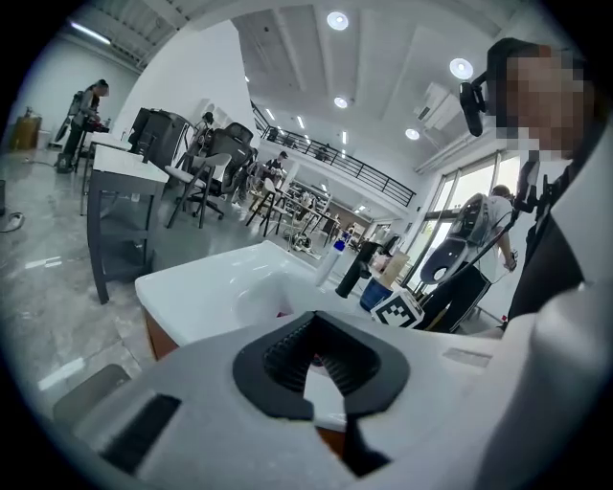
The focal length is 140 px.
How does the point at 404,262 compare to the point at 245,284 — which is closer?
the point at 245,284

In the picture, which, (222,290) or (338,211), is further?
(338,211)

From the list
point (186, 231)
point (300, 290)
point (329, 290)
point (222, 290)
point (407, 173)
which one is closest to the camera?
point (222, 290)

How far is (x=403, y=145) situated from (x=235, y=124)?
20.474 feet

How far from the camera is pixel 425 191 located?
4.473 meters

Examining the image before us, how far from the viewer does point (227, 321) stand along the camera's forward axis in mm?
162

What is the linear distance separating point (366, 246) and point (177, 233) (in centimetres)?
137.4

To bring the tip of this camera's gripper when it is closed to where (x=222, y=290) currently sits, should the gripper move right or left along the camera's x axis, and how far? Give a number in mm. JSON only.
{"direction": "left", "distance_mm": 154}

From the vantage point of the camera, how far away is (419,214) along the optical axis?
14.411 feet

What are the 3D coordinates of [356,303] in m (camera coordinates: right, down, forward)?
(0.137, 0.194, 0.408)

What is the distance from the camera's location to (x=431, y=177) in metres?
4.410

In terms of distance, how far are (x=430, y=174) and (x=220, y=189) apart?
6.878 metres

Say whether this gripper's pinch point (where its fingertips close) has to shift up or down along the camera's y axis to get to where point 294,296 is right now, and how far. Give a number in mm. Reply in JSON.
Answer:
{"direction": "down", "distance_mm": 85}

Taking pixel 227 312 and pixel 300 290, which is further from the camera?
pixel 300 290

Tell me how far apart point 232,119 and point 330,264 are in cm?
456.7

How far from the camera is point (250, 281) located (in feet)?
0.901

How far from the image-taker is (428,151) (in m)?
4.167

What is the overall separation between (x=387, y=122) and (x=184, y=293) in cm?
684.5

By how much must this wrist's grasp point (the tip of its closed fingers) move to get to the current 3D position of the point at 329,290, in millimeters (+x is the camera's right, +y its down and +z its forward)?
(45, 95, 299)

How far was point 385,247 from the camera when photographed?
5088 millimetres

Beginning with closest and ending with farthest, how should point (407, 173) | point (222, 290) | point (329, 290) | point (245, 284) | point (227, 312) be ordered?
point (227, 312) < point (222, 290) < point (245, 284) < point (329, 290) < point (407, 173)

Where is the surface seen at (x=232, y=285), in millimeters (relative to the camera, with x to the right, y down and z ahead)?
(-142, 81, 232)

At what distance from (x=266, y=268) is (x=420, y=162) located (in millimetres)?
7229

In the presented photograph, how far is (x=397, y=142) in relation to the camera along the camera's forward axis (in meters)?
4.645

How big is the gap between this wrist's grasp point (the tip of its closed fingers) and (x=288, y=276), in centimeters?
28.3

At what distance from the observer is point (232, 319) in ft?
0.559

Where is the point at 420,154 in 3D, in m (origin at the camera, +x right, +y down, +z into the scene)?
(4.398, -3.502, 4.534)
